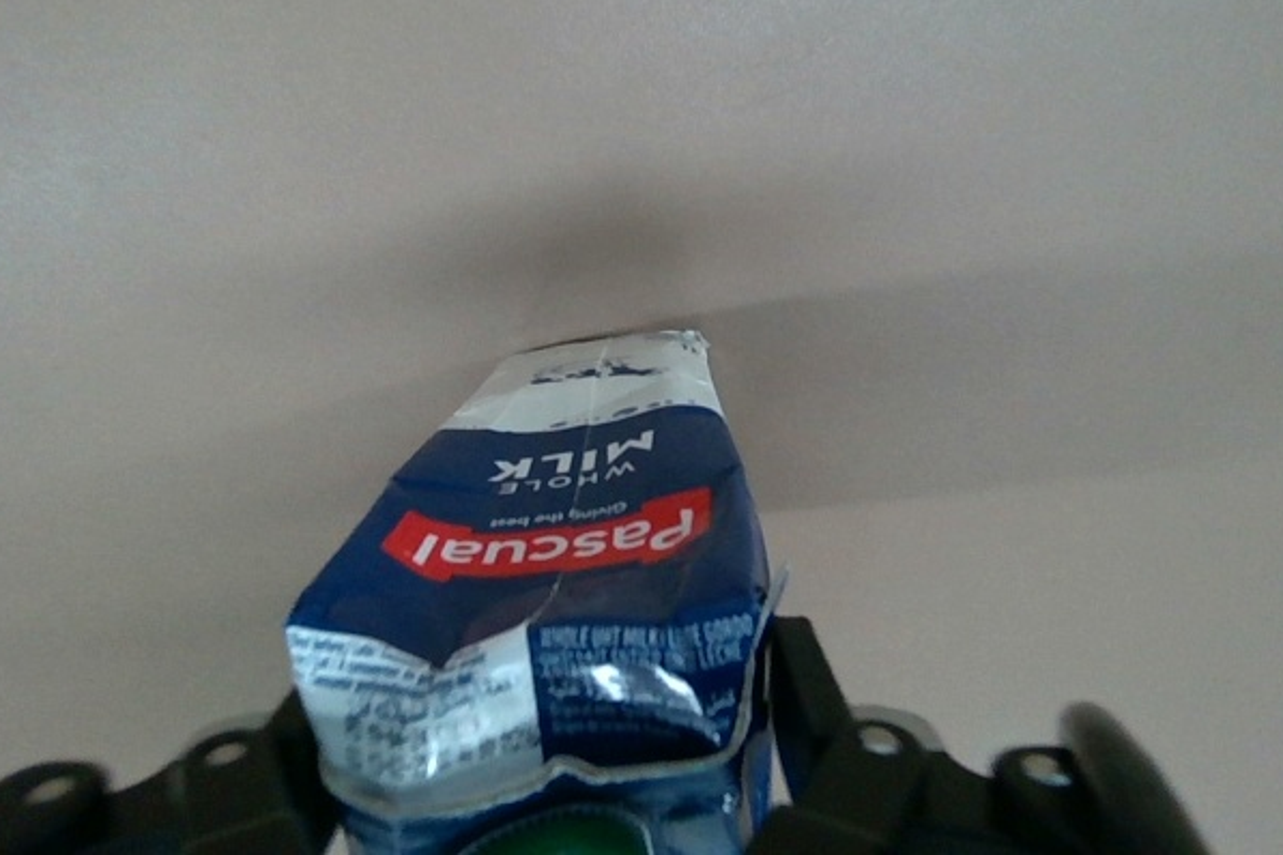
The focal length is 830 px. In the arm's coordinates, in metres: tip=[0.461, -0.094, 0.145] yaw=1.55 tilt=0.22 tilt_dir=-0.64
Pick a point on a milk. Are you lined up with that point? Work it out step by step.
Milk: pixel (551, 553)
Going straight down, the gripper lands at: (648, 389)
Error right in the image ~ 0.002 m
Error up in the image ~ 0.036 m (measured parallel to the ground, though from here the point appears below the landing spot)
Image right, in the arm's axes = (cos(yaw), sin(yaw)) = (cos(1.55), sin(1.55)) = (0.021, 1.000)
Image up, in the arm's axes = (-sin(yaw), cos(yaw)) = (-1.000, 0.021)
Move = error right * image right + error up * image up = 0.002 * (0.021, 1.000) + 0.036 * (-1.000, 0.021) = (-0.036, 0.003) m
Goal = tip + move = (0.461, -0.094) + (-0.036, 0.003) = (0.425, -0.091) m
Length of the move = sqrt((-0.036)**2 + 0.003**2) = 0.036 m
Lined up (within 0.02 m)? 0.036 >= 0.02, so no
